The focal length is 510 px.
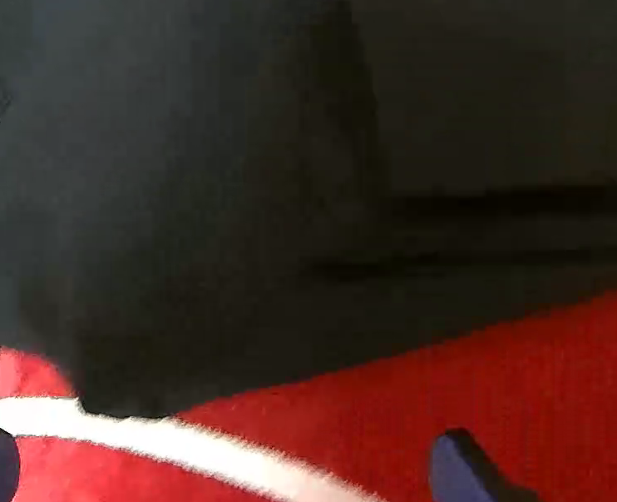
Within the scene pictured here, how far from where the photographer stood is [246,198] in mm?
149

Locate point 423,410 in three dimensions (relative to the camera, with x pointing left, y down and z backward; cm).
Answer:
(-3.7, 4.9, -15.3)

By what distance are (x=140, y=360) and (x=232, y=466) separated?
4.3cm

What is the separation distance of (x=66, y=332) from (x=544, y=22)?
0.613ft

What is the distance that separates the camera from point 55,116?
157 mm

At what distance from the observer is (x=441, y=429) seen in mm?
152

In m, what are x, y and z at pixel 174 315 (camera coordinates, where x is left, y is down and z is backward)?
(0.039, 0.019, -0.145)

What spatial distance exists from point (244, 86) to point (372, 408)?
0.11 meters

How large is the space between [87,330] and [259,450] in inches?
2.52

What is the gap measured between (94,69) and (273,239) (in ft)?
0.29

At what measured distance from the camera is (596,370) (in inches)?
6.39

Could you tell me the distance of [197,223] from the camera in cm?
15.0

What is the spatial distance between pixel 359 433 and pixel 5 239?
0.424 feet

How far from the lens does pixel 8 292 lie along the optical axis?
0.465 feet

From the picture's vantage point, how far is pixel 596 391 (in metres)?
0.16

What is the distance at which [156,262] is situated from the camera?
0.489ft

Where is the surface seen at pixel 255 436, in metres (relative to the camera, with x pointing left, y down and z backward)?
(0.015, 0.057, -0.150)

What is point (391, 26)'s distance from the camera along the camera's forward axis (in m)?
0.14
